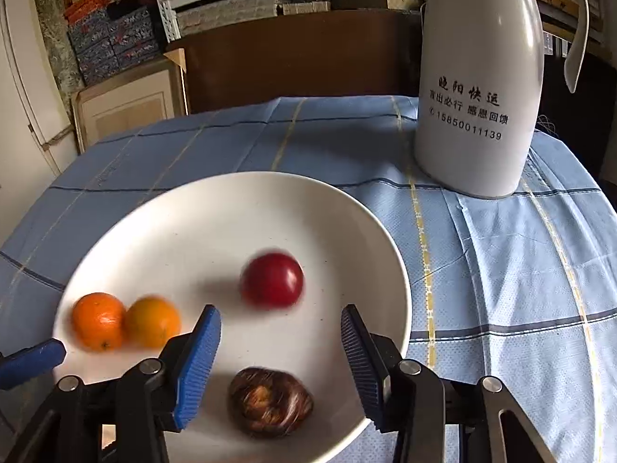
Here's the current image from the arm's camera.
Measured horizontally, which is nearer the left border of the photo: the white thermos jug or the orange fruit at [152, 321]? -> the orange fruit
Which way, left or right, should the view swing so the shot moves off the dark brown fruit at [271, 401] and onto the mandarin at [98, 321]? -> left
Which side border of the image, right or left, has less space between it and the mandarin at [98, 321]? -> left
If the arm is centered on the white thermos jug and needs to be centered on the orange fruit at [152, 321], does it move left or right in the camera view? -> left
Turning the image 90 degrees counterclockwise, in which half would the white plate at [167, 237] land, top or bottom? -> bottom
